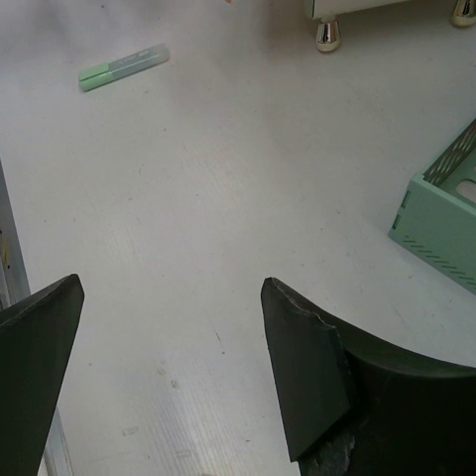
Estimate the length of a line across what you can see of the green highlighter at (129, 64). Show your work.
Real size ≈ 11.8 cm
Edges: (79, 83), (168, 50)
Size in the image = √((168 - 79)² + (83 - 50)²) = 95 px
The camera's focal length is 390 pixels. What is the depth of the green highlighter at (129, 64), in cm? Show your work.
Distance from the camera = focal length × real size / size in the image = 390 × 11.8 / 95 = 48.4 cm
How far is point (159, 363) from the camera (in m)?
0.330
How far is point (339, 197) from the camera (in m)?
0.341
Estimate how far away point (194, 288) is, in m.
0.347
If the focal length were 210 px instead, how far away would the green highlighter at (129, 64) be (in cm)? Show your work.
Distance from the camera = focal length × real size / size in the image = 210 × 11.8 / 95 = 26.1 cm
